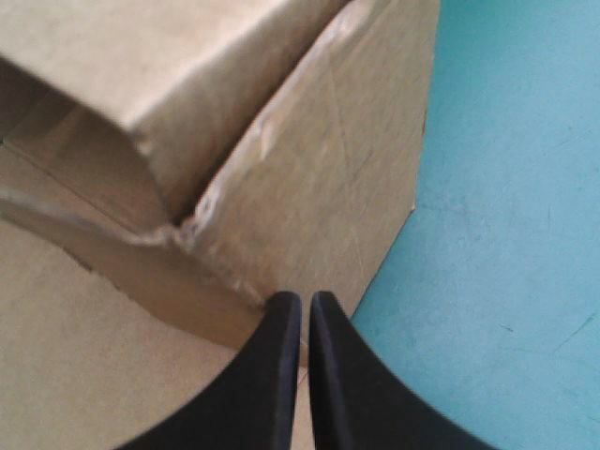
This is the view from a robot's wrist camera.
Comparing the spot at pixel (247, 390) with the spot at pixel (457, 238), the nearer to the camera is the spot at pixel (247, 390).
From where the picture was taken, the spot at pixel (37, 397) is about 25.9 cm away.
The camera's distance to the spot at pixel (442, 265) comes out to 24.4 cm.
The spot at pixel (259, 411) appears at a camera distance of 6.8 cm.
Taking depth into account, the spot at pixel (259, 411) and the spot at pixel (442, 265) are 19.3 cm apart.
From the lens, the spot at pixel (41, 374) is about 26.4 cm away.
The distance between the lens and the spot at pixel (69, 377) is 26.0 cm.
